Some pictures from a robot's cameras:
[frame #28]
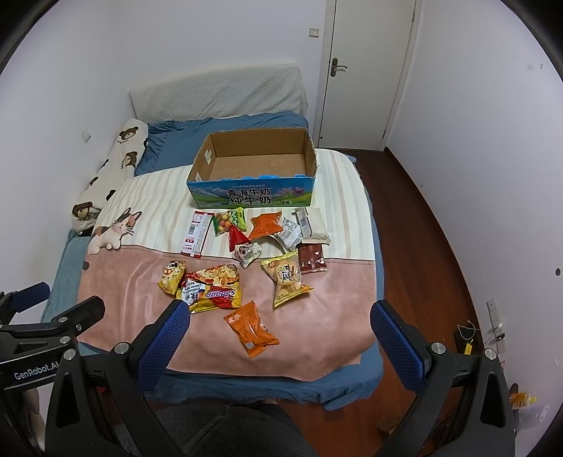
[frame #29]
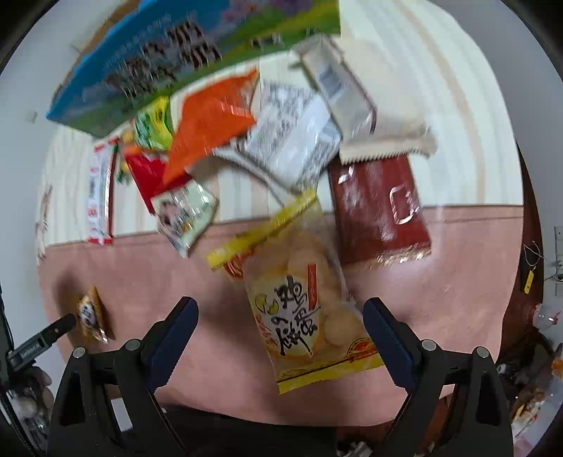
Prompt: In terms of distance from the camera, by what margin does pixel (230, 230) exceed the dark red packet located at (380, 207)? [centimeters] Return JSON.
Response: {"answer_cm": 3.3}

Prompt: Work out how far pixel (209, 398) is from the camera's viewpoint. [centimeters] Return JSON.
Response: {"answer_cm": 19.6}

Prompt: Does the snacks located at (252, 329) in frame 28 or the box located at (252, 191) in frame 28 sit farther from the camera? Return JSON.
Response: {"answer": "box"}

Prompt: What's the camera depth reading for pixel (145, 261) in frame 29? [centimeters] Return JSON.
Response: {"answer_cm": 20.1}

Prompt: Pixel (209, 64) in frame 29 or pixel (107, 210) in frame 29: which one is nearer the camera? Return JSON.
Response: {"answer": "pixel (209, 64) in frame 29"}

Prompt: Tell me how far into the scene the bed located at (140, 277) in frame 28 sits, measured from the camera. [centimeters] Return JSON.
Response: {"answer_cm": 60.8}

